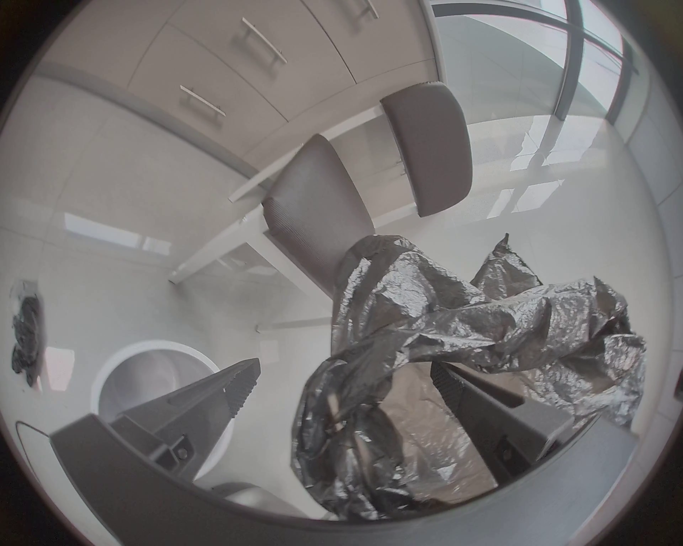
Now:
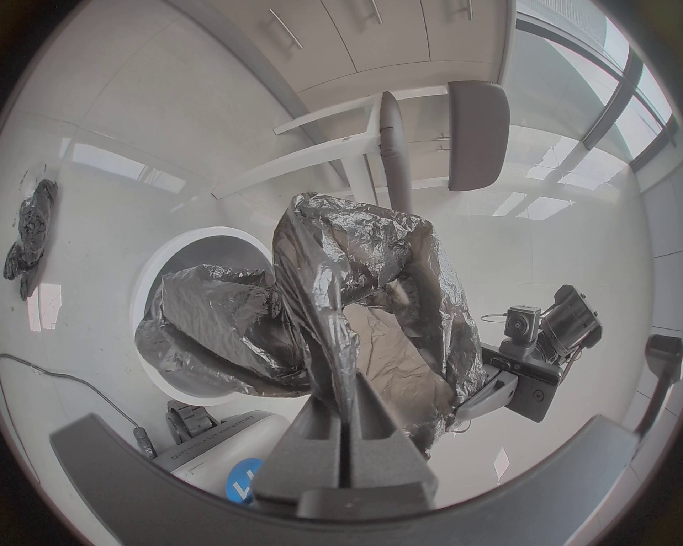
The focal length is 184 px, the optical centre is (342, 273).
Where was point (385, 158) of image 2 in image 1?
[276, 237]
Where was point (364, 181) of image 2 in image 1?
[279, 258]
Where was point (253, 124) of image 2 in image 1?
[204, 198]
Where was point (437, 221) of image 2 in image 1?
[423, 246]
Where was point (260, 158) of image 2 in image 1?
[217, 231]
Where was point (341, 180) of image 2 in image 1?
hidden
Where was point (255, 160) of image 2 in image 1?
[211, 235]
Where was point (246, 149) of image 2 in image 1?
[200, 227]
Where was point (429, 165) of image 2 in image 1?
[399, 191]
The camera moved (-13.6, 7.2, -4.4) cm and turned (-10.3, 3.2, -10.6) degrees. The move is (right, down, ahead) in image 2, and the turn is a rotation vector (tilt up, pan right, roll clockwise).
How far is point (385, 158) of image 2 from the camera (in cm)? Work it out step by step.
In image 1: (276, 237)
Lens distortion: too large to triangulate
Estimated depth ≈ 23.4 cm
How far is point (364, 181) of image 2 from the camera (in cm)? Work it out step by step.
In image 1: (279, 258)
Lens distortion: too large to triangulate
Estimated depth ≈ 29.5 cm
